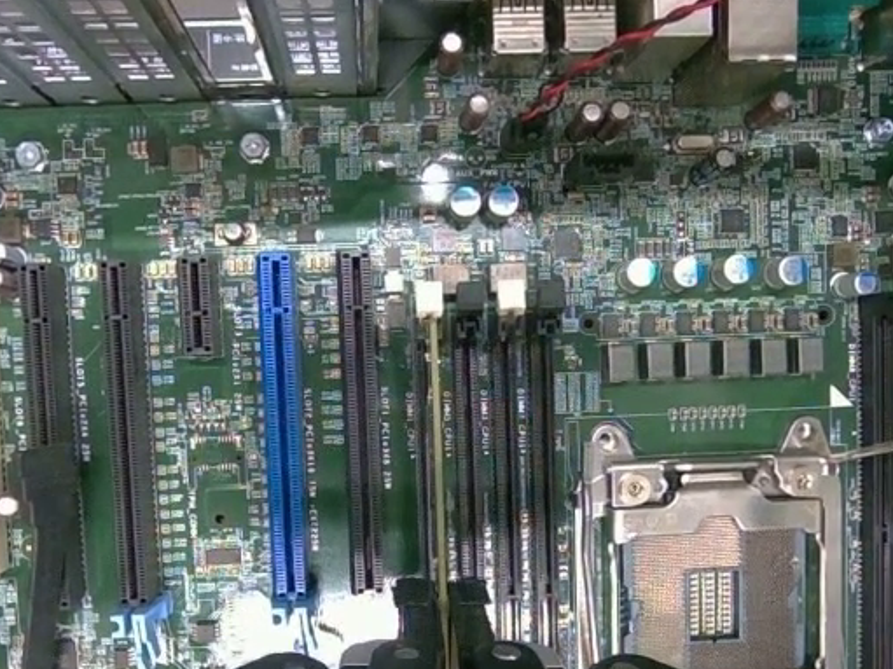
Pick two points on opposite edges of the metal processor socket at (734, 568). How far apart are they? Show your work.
Physical span ≈ 6.5 cm
Endpoints: (617, 571), (840, 567)
Apparent span = √((840 - 617)² + (571 - 567)²) = 223 px
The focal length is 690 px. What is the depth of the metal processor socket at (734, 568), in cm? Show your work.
Depth = focal length × physical span / apparent span = 690 × 6.5 / 223 = 20.1 cm
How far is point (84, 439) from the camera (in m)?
0.185
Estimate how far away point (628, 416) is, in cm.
18.9
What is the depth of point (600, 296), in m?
0.188
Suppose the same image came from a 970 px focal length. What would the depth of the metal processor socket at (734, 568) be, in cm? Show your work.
Depth = focal length × physical span / apparent span = 970 × 6.5 / 223 = 28.3 cm
